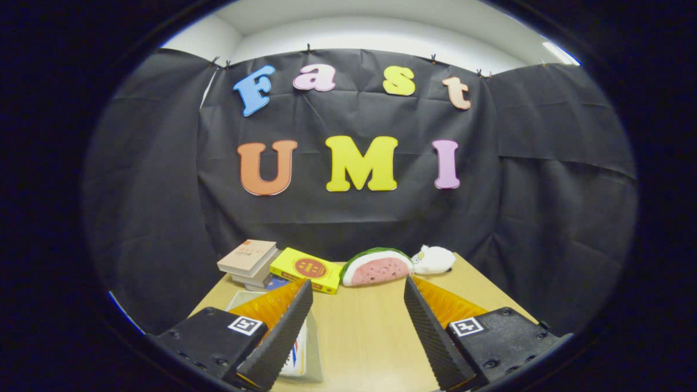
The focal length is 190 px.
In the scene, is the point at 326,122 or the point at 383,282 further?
the point at 326,122

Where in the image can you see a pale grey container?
(315, 353)

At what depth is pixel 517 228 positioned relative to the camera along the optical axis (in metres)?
0.721

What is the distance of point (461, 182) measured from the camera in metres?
0.940

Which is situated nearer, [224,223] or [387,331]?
[387,331]

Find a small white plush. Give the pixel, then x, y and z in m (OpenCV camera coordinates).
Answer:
[433,259], at (0.342, 0.293, 0.663)

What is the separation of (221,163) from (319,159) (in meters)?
0.578

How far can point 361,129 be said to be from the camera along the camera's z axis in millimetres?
913

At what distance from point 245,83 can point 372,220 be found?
1.258m

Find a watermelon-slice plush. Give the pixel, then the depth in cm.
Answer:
(377,267), 64.7 cm

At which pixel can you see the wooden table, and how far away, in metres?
[363, 339], 0.362 metres

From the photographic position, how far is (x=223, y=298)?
474mm

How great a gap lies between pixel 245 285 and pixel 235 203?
1.718ft

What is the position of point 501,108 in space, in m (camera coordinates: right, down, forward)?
(0.956, -0.673, 0.755)

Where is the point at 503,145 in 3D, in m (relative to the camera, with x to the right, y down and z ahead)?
(0.943, -0.375, 0.823)

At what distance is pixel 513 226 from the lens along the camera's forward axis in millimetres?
758

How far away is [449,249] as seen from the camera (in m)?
0.984

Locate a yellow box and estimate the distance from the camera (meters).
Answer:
[306, 270], 0.640 meters

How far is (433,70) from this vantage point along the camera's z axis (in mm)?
857

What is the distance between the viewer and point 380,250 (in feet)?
2.291

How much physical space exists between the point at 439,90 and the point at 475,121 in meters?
0.309
